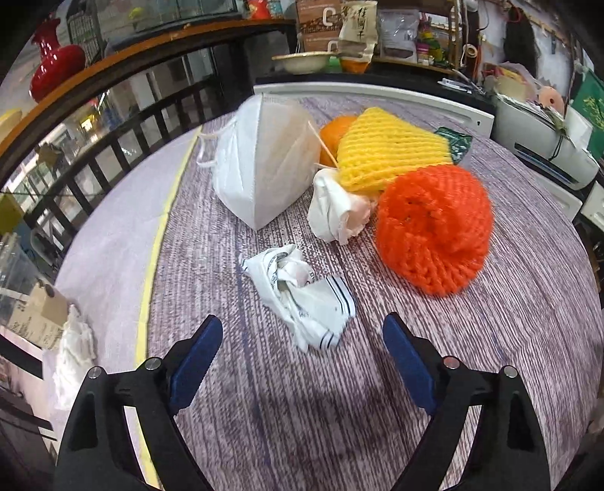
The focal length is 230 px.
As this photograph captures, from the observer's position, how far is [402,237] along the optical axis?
0.119 metres

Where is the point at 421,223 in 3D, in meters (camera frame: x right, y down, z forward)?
(0.063, -0.016, 0.111)

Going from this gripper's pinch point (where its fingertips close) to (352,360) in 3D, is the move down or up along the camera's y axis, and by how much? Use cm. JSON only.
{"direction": "down", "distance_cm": 2.7}

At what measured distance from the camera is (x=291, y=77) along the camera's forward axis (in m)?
0.595

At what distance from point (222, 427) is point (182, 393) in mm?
63

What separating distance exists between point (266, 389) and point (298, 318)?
0.047m

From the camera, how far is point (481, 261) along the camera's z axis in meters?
0.115

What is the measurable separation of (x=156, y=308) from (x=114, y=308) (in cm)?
5.9

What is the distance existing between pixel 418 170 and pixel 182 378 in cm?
14.4

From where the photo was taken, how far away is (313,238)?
183 mm

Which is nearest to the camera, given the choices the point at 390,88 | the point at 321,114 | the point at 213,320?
the point at 213,320

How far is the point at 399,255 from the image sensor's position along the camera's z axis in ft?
0.414

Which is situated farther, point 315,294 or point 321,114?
point 321,114

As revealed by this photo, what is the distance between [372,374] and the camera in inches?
4.54

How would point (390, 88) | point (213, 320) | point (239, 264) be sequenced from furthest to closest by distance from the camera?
1. point (390, 88)
2. point (239, 264)
3. point (213, 320)

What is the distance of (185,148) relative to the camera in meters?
0.359

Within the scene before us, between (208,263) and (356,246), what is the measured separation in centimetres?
12.0

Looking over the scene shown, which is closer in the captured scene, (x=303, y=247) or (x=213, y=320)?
(x=213, y=320)

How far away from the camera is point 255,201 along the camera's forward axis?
0.136 metres

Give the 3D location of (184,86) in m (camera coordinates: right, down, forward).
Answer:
(-0.683, -0.964, 0.945)

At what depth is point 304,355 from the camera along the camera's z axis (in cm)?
12.8

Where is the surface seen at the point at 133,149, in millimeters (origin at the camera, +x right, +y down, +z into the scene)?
(-844, -519, 839)

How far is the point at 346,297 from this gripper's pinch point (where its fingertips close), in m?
0.030

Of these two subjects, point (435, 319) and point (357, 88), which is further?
point (357, 88)

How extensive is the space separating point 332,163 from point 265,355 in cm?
16.4

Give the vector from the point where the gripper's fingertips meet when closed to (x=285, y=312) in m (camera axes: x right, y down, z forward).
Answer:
(-0.010, -0.001, 0.001)

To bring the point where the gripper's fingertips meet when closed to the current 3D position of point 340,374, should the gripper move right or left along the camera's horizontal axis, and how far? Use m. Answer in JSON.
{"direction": "right", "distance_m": 0.022}
